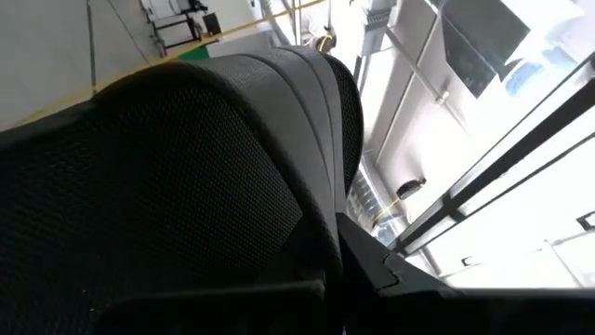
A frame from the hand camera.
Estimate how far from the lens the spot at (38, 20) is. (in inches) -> About 88.5 in.
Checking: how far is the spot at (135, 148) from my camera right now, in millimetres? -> About 89 mm.
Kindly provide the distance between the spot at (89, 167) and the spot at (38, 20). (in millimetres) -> About 3098 mm.
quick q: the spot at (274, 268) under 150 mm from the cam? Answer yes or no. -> Yes.
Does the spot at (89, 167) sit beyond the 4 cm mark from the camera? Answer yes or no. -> Yes.
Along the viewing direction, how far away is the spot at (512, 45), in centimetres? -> About 147.8 cm.
